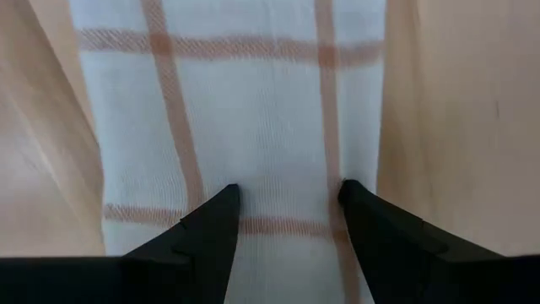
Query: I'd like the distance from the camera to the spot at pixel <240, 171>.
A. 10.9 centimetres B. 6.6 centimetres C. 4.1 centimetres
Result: A. 10.9 centimetres
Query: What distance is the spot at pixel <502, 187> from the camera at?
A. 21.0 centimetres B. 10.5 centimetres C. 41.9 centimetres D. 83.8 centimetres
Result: B. 10.5 centimetres
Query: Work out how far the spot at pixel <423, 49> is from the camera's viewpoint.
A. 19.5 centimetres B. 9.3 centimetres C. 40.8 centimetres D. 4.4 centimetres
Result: B. 9.3 centimetres
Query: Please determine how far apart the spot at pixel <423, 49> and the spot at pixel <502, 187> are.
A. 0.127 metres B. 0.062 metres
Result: B. 0.062 metres
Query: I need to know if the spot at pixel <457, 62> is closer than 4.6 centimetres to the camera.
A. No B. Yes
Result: A. No
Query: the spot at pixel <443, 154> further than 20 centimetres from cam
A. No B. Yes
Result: A. No
